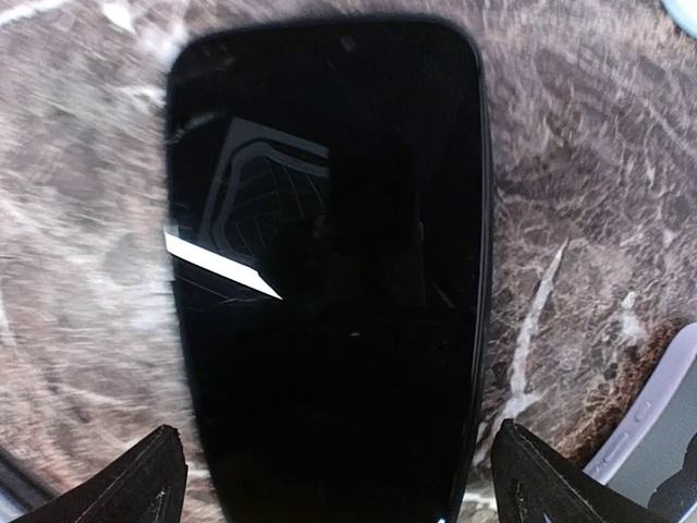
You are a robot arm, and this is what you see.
**Question:** For the fingers to point straight at the black phone at (x=328, y=231), how much horizontal and vertical travel is needed?
**Answer:** 0.003 m to the left / 0.056 m up

**Question:** Along the approach vector, what's the offset from the TCP to the black phone at (x=328, y=231)?
**Answer:** 0.020 m

